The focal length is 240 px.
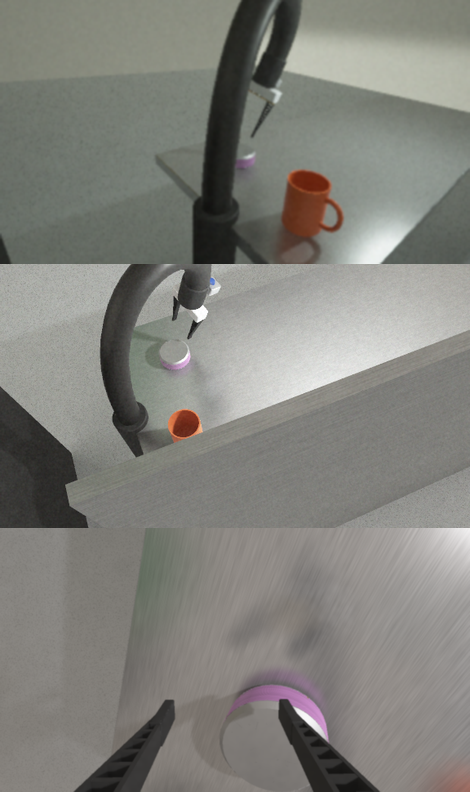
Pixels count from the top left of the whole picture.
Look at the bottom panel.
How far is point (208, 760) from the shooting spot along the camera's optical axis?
25.2 centimetres

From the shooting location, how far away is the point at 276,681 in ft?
0.664

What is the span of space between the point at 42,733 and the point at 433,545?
1782mm

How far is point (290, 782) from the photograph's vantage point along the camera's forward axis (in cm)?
19.1

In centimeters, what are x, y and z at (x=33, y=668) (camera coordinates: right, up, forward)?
(-99.8, -4.5, 120.7)

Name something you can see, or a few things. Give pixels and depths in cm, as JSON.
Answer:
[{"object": "can", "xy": [266, 738], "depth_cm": 18.3}]

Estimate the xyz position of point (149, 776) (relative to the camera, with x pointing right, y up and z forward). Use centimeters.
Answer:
(-9.9, -13.5, 28.4)

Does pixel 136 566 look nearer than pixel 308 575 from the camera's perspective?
No

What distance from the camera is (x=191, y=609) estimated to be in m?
0.200

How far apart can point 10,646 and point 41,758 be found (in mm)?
712

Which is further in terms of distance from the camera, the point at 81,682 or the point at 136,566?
the point at 81,682

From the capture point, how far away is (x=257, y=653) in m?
0.199

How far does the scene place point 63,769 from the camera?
143.7 centimetres

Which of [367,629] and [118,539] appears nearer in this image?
[367,629]

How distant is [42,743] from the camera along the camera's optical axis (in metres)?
1.399

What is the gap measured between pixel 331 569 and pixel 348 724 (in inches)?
4.81

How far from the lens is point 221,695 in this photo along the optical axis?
22.1 cm

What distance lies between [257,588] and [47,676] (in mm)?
1393
